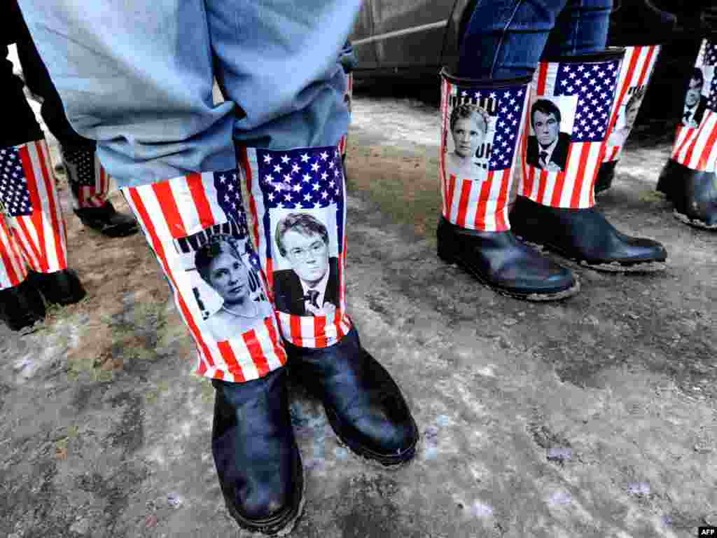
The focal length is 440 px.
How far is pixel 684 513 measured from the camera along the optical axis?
607mm

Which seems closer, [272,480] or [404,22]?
[272,480]

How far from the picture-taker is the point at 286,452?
657 mm

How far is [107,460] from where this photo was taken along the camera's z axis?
72cm

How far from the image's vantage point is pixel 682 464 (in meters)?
0.67

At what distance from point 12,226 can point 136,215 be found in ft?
2.26

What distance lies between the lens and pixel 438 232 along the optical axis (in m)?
1.23

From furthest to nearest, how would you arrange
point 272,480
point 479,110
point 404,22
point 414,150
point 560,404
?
1. point 404,22
2. point 414,150
3. point 479,110
4. point 560,404
5. point 272,480

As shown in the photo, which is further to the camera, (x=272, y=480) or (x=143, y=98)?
(x=272, y=480)

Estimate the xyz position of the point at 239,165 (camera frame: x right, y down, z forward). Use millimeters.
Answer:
(-177, -153, 656)

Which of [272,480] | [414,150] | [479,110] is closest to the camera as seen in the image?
[272,480]

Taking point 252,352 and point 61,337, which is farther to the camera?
point 61,337

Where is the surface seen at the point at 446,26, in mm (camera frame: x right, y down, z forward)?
(458, -1262, 2314)

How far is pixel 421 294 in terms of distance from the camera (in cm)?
110

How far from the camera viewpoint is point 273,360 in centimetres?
70

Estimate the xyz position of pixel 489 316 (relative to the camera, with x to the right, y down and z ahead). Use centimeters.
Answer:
(30, 11, 101)

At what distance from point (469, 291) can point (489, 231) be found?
0.16 m

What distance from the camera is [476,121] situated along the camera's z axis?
100cm

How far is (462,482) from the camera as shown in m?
0.65

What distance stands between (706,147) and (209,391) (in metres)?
1.56

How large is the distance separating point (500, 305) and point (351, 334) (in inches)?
17.4

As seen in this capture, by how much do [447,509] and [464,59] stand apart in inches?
35.8

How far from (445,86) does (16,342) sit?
1157 mm
